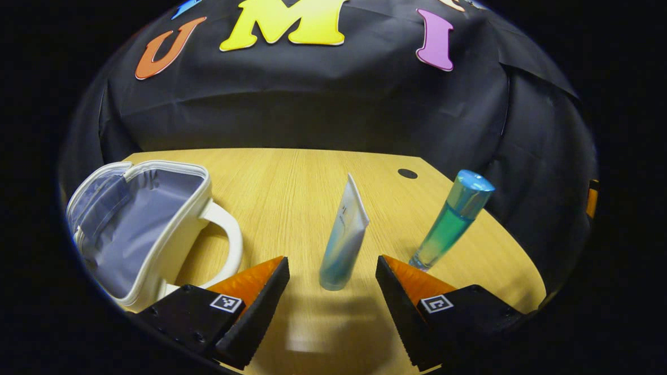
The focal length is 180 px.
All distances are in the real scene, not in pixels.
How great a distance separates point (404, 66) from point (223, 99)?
0.507m

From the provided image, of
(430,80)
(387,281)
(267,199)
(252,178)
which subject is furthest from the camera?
(430,80)

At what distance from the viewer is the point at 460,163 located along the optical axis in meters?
0.582

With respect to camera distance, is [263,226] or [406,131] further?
[406,131]

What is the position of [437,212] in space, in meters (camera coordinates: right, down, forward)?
(0.194, 0.053, 0.293)

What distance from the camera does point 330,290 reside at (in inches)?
6.11

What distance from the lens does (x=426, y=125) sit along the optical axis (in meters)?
0.478

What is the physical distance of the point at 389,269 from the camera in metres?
0.117

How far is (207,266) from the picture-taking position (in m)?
0.150

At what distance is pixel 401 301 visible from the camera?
7.8cm

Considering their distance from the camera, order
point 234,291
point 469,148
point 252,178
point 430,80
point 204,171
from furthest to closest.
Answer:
point 469,148 > point 430,80 > point 252,178 > point 204,171 > point 234,291

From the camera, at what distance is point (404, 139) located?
0.506 m

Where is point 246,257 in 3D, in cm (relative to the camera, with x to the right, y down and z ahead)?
(-10.2, 9.3, 17.8)

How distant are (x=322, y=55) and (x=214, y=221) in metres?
0.464

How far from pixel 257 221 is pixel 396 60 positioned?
540mm

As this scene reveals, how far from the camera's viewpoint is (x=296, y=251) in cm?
20.0

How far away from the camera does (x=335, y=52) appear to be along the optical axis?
33.2 centimetres

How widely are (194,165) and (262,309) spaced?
0.754 feet

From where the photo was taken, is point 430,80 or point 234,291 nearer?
point 234,291

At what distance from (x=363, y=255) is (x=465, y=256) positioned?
6.46 inches

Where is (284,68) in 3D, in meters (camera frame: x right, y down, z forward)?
(-0.126, -0.337, 0.343)

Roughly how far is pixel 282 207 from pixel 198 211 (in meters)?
0.129
